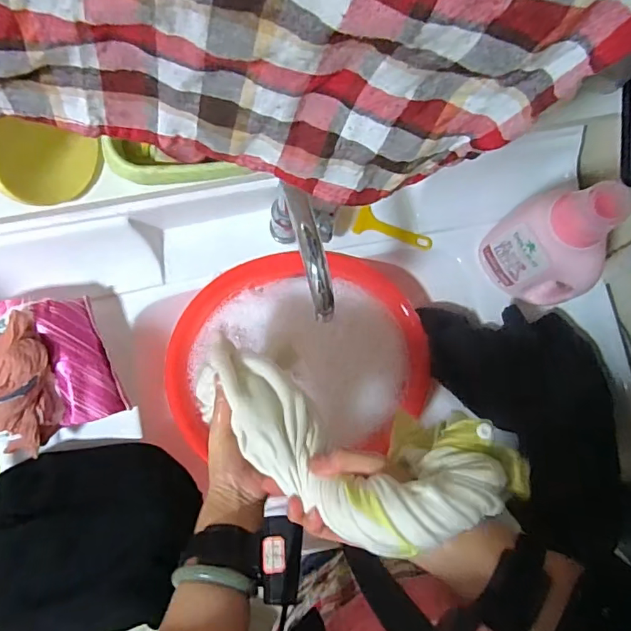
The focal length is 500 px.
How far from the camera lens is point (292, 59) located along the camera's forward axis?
0.667ft

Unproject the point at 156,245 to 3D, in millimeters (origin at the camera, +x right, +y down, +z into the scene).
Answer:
(-219, -97, 684)

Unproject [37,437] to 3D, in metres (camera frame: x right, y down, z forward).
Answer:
(-0.319, 0.141, 0.570)

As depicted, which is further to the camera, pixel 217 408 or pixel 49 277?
pixel 49 277

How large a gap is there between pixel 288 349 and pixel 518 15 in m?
0.451

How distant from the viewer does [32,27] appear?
19.6 centimetres

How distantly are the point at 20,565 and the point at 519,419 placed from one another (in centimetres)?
61.3

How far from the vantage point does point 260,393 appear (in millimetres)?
468

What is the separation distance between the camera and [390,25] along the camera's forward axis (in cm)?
17.1

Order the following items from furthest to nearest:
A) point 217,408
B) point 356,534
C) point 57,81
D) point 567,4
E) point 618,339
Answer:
1. point 618,339
2. point 217,408
3. point 356,534
4. point 57,81
5. point 567,4

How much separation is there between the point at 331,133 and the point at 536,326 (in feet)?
1.609

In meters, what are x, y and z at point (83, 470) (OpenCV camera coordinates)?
(-0.278, 0.186, 0.595)

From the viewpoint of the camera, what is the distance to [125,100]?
0.251m

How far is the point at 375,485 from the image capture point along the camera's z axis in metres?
0.381

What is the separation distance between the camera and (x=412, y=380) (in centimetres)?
70.1

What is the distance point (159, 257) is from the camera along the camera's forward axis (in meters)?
0.684

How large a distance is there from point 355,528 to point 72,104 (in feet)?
1.072

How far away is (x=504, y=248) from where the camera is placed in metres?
0.611

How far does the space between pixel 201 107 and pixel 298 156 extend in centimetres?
5.4

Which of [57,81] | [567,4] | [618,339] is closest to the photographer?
[567,4]

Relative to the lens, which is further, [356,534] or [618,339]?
[618,339]

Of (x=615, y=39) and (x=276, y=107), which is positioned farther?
(x=276, y=107)

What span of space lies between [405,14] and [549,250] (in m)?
0.425
